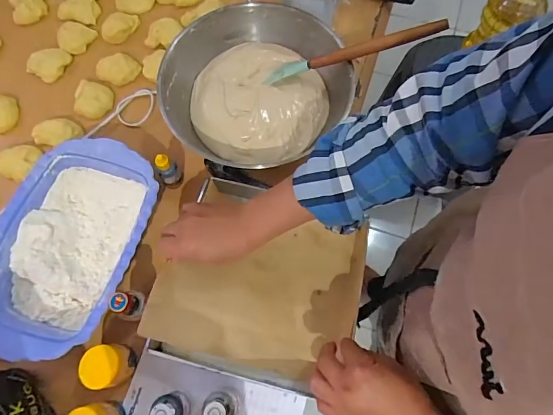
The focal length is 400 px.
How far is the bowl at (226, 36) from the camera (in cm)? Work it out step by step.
Endpoints: (156, 84), (356, 84)
Real size ≈ 29.6 cm
Size in the image = 356 − 156 = 200 px
Depth = focal length × real size / size in the image = 400 × 29.6 / 200 = 59.2 cm
